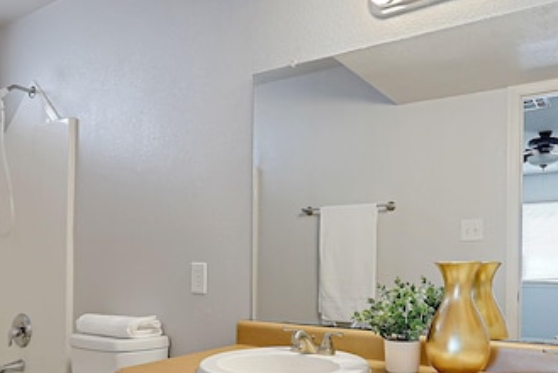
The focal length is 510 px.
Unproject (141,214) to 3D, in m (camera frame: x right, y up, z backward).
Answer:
(-0.59, -0.13, -2.25)

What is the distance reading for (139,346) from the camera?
200 centimetres

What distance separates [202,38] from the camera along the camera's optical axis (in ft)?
7.04

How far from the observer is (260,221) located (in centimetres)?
188

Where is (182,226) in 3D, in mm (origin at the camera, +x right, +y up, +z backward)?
(-393, -171, -2106)

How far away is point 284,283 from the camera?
5.93 ft

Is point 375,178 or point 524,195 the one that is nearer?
point 524,195

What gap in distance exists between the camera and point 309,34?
1.84 m

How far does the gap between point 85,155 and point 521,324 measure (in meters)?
2.04

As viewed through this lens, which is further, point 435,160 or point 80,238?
point 80,238

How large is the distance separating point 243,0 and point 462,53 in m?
0.88

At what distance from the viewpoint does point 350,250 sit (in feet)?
5.52

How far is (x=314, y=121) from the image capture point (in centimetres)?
183

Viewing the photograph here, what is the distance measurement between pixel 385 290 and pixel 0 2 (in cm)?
246

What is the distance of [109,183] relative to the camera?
2.39 metres

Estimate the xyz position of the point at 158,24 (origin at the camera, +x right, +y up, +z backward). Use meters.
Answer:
(-0.51, 0.67, -2.31)

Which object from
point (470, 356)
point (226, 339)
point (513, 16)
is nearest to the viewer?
point (470, 356)

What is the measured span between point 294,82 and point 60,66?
1442 mm

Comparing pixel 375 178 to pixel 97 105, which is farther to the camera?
pixel 97 105

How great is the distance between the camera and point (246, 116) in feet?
6.44

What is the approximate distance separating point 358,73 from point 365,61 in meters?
0.04

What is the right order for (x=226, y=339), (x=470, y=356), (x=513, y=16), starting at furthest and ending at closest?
(x=226, y=339)
(x=513, y=16)
(x=470, y=356)

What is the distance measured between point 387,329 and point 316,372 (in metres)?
0.25
